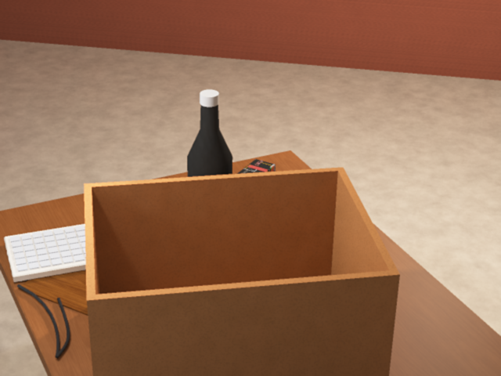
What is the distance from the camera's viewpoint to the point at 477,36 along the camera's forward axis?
391.7cm

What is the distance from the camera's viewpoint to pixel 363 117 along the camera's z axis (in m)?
3.646

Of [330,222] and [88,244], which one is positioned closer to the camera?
[88,244]

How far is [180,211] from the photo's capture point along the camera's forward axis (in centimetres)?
147.3

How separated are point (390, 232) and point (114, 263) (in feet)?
5.119

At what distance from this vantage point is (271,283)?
1.214 m

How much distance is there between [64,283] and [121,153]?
1.793m

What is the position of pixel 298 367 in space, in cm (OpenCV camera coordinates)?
(6.5, 24.1, 128.5)

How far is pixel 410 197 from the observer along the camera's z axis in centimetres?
311.6

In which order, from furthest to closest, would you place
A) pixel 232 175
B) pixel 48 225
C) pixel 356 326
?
pixel 48 225
pixel 232 175
pixel 356 326

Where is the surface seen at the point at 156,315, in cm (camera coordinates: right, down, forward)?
(-11.8, 16.0, 120.6)

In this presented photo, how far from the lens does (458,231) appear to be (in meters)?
2.932

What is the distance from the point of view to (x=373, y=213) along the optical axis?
118.91 inches

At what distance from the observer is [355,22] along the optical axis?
3.983 meters

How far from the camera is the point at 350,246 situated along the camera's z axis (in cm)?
143.9

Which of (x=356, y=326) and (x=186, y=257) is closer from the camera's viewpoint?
(x=356, y=326)

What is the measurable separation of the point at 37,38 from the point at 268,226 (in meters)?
3.036

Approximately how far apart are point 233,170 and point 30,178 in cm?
141.6

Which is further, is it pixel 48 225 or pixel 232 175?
pixel 48 225

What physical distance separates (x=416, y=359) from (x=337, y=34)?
107.96 inches

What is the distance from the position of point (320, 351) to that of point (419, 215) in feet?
5.884

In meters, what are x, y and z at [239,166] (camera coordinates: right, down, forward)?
(-0.023, -0.044, 1.969)

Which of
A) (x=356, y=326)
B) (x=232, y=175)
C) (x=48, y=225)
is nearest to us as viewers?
(x=356, y=326)
